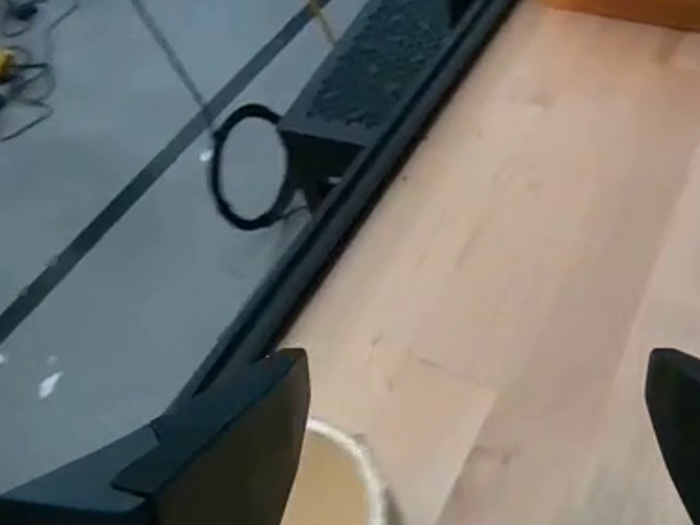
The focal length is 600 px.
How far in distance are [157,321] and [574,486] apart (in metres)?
1.275

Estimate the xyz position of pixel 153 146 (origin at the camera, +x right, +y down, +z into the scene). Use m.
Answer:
(-0.549, -0.329, 1.792)

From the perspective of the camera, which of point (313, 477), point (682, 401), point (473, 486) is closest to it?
point (682, 401)

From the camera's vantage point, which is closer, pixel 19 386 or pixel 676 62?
pixel 676 62

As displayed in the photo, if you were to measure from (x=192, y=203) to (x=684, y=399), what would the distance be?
5.248 ft

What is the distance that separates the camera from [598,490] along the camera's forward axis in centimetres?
24.1

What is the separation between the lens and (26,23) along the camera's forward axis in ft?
7.752

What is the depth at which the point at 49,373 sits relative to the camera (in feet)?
4.552

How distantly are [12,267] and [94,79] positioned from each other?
756 millimetres

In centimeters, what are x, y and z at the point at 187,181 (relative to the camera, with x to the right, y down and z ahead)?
(-42.6, -21.4, 167.3)

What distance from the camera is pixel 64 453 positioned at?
4.124 feet

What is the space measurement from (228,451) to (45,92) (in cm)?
227.6

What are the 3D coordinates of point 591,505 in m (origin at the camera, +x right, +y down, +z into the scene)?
(0.101, 0.102, 0.239)

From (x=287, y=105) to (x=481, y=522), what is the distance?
165.8 cm

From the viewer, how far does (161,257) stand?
59.86 inches

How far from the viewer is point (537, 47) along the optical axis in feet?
1.384

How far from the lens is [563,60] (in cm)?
40.8

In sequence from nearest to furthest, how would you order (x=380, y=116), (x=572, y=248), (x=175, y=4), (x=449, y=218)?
(x=572, y=248) → (x=449, y=218) → (x=380, y=116) → (x=175, y=4)

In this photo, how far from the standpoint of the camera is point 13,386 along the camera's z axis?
4.554 feet

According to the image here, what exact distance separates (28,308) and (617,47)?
147.7 cm

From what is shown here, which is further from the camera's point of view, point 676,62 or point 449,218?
point 676,62

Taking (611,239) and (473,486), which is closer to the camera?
(473,486)

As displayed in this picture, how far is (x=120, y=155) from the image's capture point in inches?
70.75
